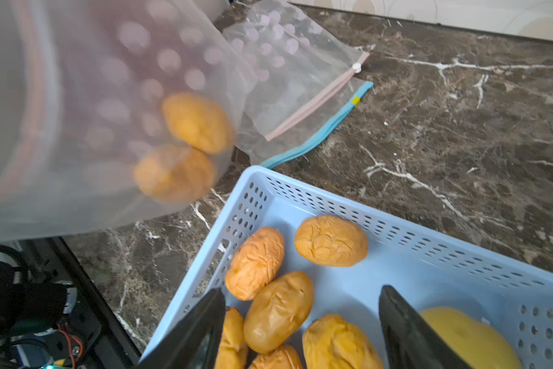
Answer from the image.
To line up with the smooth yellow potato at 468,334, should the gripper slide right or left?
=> right
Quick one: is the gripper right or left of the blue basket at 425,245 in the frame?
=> left
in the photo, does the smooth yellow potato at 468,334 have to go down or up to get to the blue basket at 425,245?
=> up
